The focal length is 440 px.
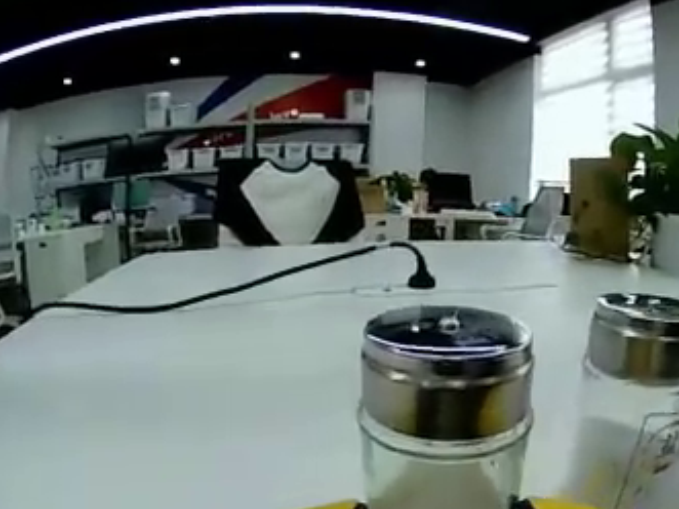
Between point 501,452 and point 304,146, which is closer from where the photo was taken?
point 501,452

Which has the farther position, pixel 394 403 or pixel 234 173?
pixel 234 173

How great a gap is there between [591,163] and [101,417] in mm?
1067

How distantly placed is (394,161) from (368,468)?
207.25 inches

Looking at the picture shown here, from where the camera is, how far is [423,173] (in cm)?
409.4

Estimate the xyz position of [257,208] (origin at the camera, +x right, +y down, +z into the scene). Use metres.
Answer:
(-0.247, -0.139, 1.267)

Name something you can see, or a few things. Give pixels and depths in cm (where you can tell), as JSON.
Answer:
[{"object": "white bench", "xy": [85, 442]}, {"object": "steel shaker lid", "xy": [446, 384], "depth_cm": 8.8}]

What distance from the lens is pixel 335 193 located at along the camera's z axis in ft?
4.48

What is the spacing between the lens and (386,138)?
5163mm

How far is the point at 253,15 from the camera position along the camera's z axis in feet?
13.70

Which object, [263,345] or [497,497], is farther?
[263,345]

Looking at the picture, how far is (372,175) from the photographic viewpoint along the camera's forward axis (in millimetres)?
5131

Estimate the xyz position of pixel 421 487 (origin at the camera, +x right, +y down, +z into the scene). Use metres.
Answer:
(0.017, 0.054, 0.088)

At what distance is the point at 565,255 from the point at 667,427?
89.8cm

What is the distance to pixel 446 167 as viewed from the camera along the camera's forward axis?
214.28 inches

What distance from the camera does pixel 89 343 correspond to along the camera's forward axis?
36.5 cm

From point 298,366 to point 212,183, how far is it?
5088mm

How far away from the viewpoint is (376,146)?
5.15 meters
